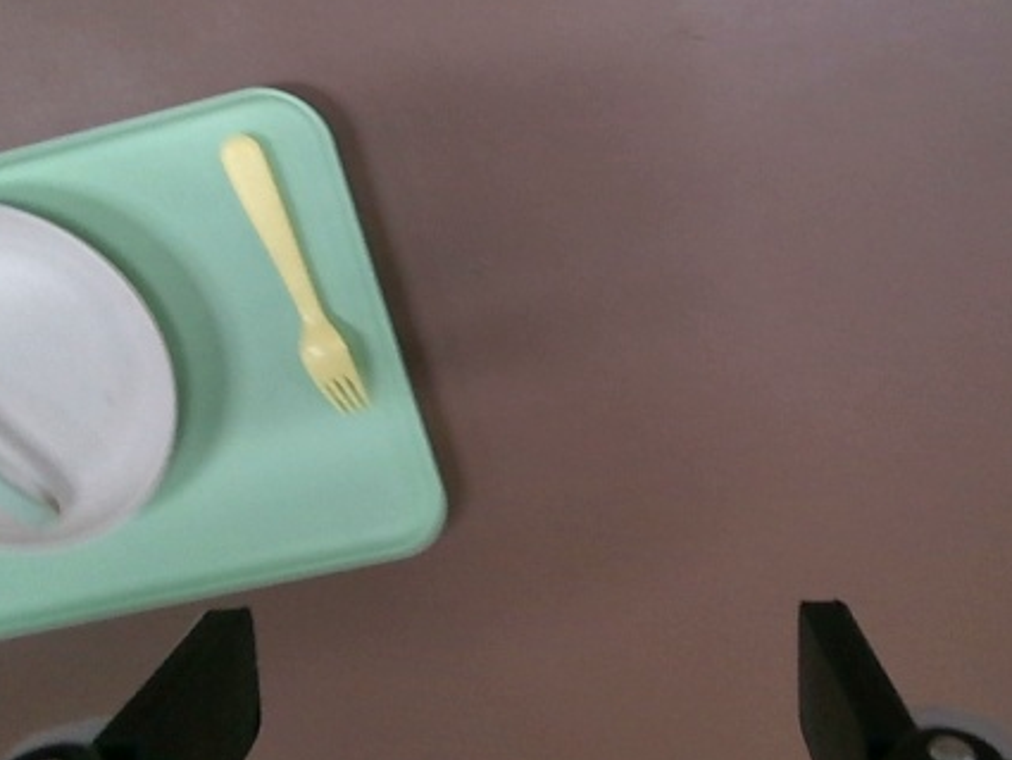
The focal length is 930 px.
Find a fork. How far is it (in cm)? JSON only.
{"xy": [327, 358], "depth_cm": 49.1}
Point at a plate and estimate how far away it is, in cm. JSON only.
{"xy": [46, 346], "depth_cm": 49.7}
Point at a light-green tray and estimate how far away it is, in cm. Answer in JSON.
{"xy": [284, 489], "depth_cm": 51.9}
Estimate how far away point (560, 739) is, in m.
0.564
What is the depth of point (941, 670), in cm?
54.2
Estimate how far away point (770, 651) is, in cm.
54.1
